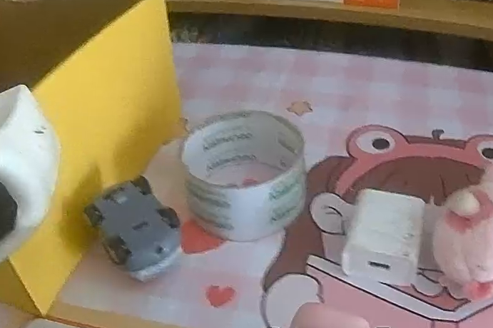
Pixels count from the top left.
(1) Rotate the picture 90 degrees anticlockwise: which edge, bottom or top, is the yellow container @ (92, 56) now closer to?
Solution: bottom
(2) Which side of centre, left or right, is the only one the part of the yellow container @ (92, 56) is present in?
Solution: left
